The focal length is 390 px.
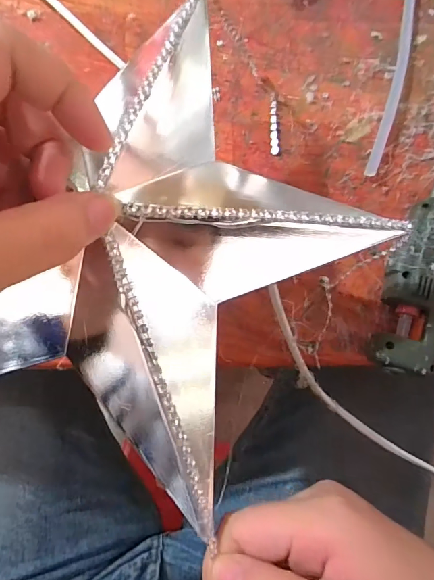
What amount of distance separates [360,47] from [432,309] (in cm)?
20.3

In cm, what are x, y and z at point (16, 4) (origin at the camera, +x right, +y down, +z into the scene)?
(-14.3, -20.4, 28.4)

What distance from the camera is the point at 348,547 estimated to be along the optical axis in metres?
0.148

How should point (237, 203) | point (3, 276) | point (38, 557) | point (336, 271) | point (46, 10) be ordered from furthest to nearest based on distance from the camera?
1. point (38, 557)
2. point (46, 10)
3. point (336, 271)
4. point (237, 203)
5. point (3, 276)

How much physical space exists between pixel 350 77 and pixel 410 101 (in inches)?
1.82

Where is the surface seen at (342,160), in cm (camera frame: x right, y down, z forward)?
(8.8, -9.0, 27.5)

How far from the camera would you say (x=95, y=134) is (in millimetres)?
143

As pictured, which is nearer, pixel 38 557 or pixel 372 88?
pixel 372 88

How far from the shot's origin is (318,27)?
29.4cm

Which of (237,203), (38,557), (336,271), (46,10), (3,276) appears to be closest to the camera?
(3,276)

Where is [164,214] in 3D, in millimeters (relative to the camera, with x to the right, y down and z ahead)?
(-21, -30, 156)

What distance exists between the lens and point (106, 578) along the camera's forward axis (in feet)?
1.092

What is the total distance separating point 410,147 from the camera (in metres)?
0.279

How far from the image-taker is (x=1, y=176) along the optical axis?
0.150m

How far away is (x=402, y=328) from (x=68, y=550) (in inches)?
12.78

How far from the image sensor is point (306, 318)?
0.250m

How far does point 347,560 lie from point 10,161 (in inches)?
7.72

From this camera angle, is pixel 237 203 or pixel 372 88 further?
pixel 372 88

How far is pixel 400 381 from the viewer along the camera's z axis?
0.353 m

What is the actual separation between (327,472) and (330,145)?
26.7 centimetres

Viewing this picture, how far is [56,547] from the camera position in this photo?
13.02 inches

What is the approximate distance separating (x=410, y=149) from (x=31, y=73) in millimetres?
251
